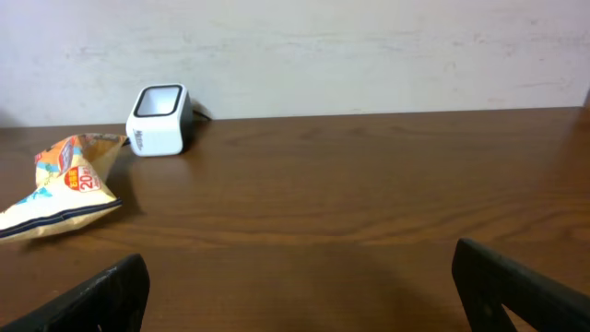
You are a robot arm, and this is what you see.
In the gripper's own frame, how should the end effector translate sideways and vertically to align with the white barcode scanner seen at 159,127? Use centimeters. 21.3 centimeters to the left, 7.1 centimeters down
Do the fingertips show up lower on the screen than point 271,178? yes
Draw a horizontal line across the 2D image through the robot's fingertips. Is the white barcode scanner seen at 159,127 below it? no
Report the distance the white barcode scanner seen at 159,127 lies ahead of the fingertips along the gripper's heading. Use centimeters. 37.8 centimeters
